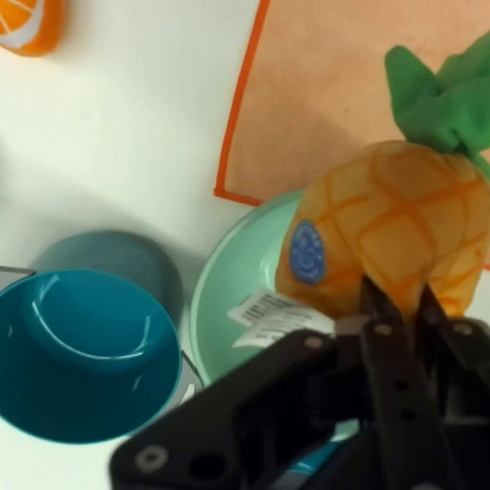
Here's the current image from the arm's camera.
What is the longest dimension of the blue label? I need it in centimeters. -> 2.2
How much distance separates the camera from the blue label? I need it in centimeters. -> 17.3
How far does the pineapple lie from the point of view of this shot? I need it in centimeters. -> 15.5
